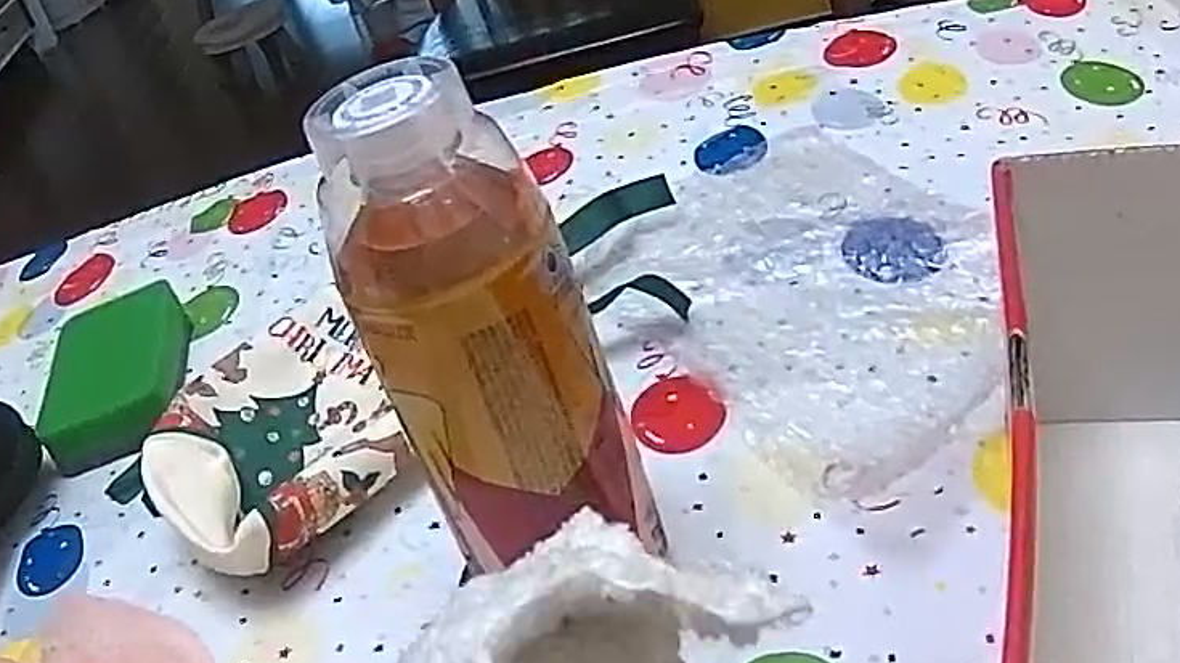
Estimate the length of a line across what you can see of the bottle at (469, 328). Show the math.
True size ≈ 5.9 cm
Edges: (376, 366), (577, 286)
Size in pixels = √((577 - 376)² + (366 - 286)²) = 216 px
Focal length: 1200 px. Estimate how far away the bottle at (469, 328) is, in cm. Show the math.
Depth = focal length · true size / size in pixels = 1200 · 5.9 / 216 = 32.8 cm
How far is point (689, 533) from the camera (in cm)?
39.6
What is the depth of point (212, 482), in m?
0.46
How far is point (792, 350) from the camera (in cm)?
44.2
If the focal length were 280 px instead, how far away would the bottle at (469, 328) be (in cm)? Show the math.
Depth = focal length · true size / size in pixels = 280 · 5.9 / 216 = 7.6 cm
